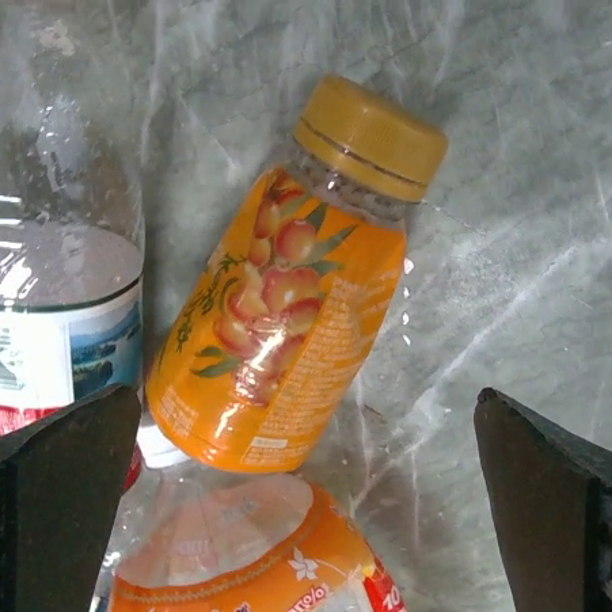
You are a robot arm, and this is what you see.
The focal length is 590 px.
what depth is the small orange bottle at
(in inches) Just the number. 6.2
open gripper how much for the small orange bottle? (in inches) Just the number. 2.0
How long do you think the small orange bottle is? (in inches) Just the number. 4.5
